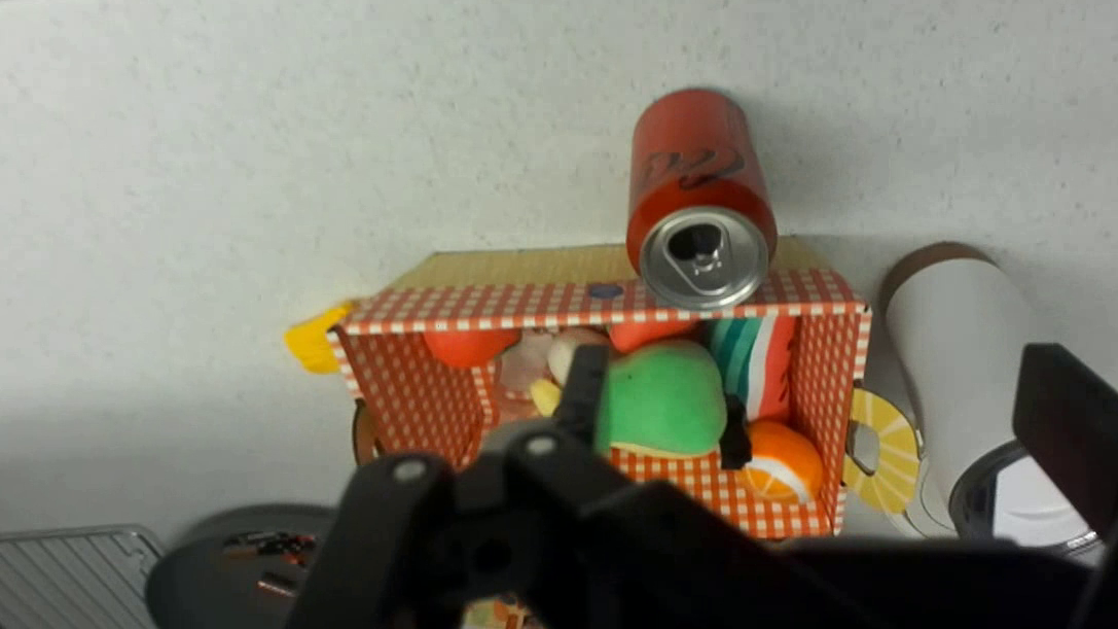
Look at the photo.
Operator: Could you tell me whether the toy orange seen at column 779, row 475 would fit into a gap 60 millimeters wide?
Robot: Yep
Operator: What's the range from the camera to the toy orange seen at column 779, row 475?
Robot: 439 millimeters
